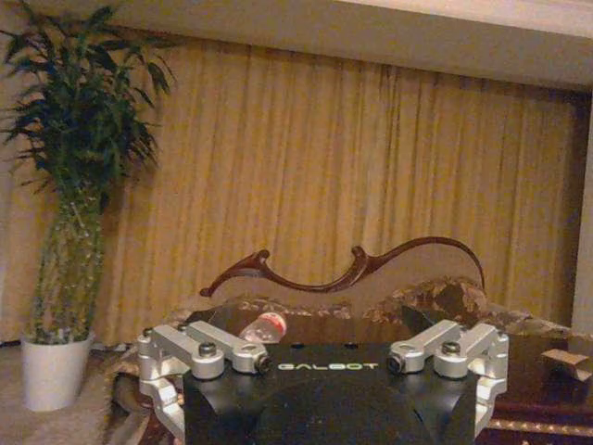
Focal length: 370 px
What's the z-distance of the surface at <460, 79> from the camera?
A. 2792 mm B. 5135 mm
A

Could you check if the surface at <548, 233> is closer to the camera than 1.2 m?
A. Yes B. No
B

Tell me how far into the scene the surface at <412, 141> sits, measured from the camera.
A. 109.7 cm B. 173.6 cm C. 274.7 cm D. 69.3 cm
C

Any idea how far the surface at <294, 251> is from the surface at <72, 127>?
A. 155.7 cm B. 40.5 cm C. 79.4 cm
A

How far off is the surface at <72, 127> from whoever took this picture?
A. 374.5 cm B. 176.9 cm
B

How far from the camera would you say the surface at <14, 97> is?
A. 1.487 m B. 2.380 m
B

